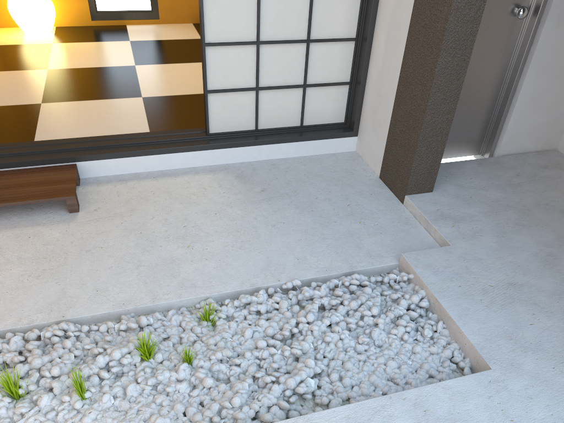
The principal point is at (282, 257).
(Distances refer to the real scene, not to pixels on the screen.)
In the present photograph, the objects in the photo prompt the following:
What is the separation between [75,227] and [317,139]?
5.12ft

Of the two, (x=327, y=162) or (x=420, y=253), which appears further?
(x=327, y=162)

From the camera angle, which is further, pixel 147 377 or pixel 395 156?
pixel 395 156

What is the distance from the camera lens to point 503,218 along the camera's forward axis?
2589 millimetres

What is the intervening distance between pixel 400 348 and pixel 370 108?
1631 millimetres

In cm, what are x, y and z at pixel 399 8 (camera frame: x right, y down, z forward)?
(60, -129, 251)

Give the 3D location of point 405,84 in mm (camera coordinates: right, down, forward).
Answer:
(651, -910, 2559)

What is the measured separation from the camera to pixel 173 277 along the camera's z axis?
219 centimetres

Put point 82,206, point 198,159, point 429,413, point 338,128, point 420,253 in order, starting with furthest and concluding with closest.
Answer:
point 338,128, point 198,159, point 82,206, point 420,253, point 429,413

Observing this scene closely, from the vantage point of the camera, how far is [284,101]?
301 centimetres

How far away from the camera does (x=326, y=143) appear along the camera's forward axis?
3.16 m

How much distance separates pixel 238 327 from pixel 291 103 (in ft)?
5.36

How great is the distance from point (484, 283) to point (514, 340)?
0.33 meters

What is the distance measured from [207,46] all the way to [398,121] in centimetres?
113

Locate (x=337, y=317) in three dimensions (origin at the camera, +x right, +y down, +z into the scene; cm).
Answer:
(23, 25, 203)

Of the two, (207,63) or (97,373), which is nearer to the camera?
(97,373)

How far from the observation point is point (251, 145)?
301 cm

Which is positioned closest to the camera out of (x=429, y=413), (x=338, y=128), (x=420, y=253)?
(x=429, y=413)

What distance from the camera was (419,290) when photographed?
2.17 meters

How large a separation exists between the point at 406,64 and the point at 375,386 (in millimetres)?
1670

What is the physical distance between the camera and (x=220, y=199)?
2710 mm

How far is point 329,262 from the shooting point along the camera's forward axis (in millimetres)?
2323

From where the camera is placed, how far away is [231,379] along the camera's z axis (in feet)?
5.89
